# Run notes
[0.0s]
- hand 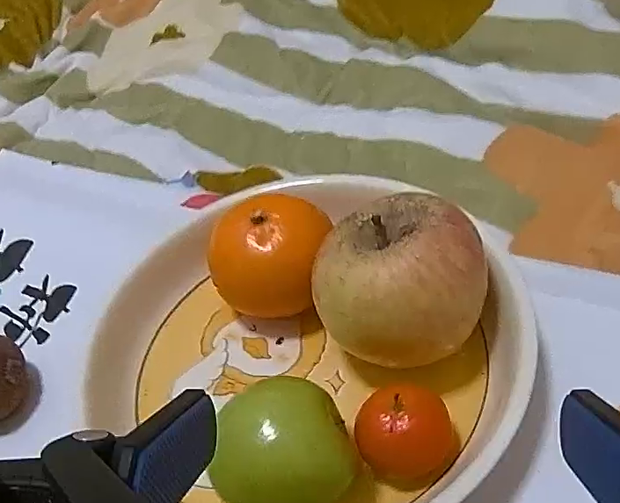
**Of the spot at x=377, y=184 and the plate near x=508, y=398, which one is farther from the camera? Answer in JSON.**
{"value": "spot at x=377, y=184"}

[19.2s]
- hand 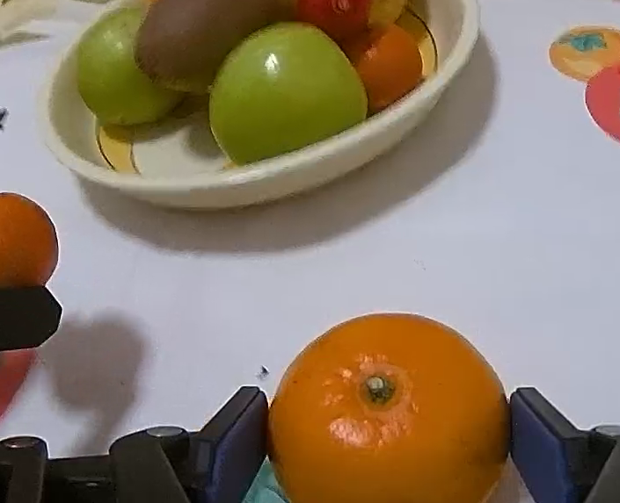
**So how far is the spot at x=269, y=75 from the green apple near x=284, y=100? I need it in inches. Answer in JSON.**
{"value_in": 0.4}

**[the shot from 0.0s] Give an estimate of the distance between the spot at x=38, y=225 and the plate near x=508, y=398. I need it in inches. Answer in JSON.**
{"value_in": 12.9}

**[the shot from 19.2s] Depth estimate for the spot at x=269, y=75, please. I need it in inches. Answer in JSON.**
{"value_in": 8.7}

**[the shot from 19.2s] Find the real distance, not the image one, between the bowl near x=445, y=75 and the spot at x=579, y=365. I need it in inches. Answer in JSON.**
{"value_in": 4.4}

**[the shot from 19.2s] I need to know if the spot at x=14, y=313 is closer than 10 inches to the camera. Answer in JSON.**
{"value": true}

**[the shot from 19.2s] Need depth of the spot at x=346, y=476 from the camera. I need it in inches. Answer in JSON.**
{"value_in": 4.6}

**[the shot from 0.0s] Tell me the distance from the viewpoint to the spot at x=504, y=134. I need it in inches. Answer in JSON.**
{"value_in": 25.2}

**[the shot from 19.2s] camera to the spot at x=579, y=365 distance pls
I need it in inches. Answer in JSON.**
{"value_in": 7.2}

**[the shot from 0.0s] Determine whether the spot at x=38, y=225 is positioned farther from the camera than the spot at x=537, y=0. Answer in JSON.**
{"value": false}

